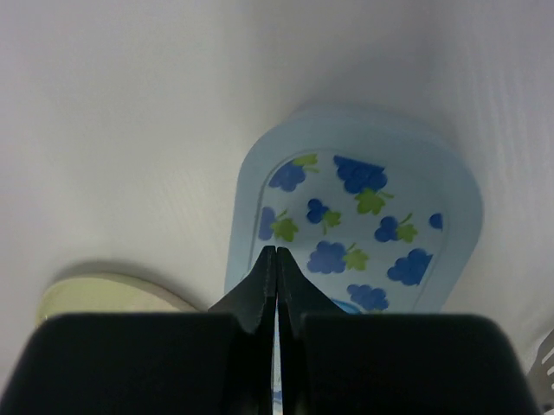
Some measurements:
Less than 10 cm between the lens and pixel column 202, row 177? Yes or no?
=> no
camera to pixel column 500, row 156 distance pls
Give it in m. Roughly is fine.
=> roughly 0.16 m
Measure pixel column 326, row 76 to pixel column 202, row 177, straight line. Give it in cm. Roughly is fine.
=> roughly 9 cm
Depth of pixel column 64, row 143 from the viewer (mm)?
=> roughly 223 mm
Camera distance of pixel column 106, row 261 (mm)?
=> roughly 264 mm
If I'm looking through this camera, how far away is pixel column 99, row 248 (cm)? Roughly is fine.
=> roughly 26 cm
